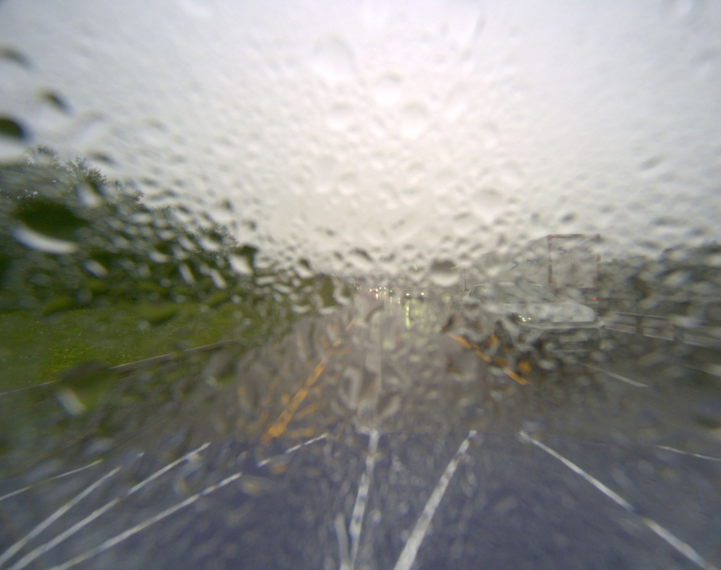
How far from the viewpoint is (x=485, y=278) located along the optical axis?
22.2 m

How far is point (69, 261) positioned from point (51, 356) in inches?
764

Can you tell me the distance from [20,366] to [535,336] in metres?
11.8

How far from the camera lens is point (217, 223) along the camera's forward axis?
122 feet

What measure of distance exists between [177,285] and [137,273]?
3.79m

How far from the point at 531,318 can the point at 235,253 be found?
36.3 m

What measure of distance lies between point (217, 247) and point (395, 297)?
28558 millimetres

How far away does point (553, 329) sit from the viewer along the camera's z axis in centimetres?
568

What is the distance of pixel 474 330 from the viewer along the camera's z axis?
7.46m

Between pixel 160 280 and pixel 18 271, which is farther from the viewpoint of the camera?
pixel 160 280

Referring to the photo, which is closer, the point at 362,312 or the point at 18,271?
the point at 362,312

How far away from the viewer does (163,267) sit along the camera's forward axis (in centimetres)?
2672

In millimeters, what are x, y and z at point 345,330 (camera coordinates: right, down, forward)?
(-541, 1772, 10941)

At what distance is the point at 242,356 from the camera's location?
7477mm

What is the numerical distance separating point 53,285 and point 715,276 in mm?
61874

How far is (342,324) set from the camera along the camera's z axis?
1252cm

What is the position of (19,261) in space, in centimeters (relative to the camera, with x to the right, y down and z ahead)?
(-2259, -152, 2051)

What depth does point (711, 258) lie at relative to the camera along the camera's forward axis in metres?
30.0

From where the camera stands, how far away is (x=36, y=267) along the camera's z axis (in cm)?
2067

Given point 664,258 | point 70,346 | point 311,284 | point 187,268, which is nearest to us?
point 70,346

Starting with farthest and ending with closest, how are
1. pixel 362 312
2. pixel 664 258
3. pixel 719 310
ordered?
pixel 664 258, pixel 362 312, pixel 719 310

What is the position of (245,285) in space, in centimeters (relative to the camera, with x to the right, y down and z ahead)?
(-1402, 4, 3612)
